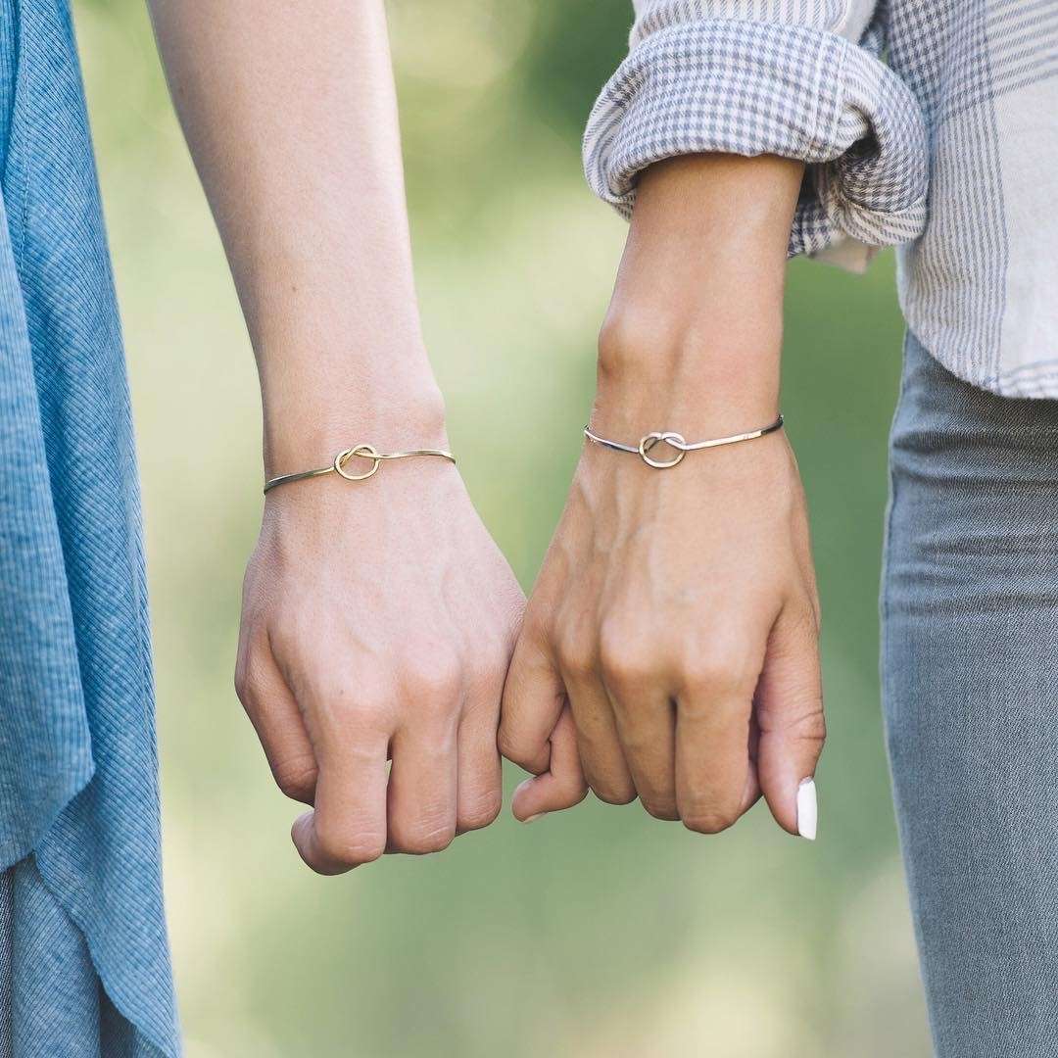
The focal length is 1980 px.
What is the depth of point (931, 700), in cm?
64.4
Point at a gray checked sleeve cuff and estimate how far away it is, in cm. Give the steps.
Pixel: (771, 120)
Edges: (609, 81), (927, 164)
Apparent size = √((927 − 609)² + (164 − 81)²) = 329 px
Real size ≈ 10.2 cm
Depth = focal length × real size ÷ apparent size = 1980 × 10.2 ÷ 329 = 61.4 cm
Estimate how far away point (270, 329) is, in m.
0.671
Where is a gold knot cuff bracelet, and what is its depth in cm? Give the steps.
Pixel: (677, 444)
Edges: (589, 439), (781, 428)
Apparent size = √((781 − 589)² + (439 − 428)²) = 192 px
Real size ≈ 6.0 cm
Depth = focal length × real size ÷ apparent size = 1980 × 6.0 ÷ 192 = 61.9 cm
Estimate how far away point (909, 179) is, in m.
0.623
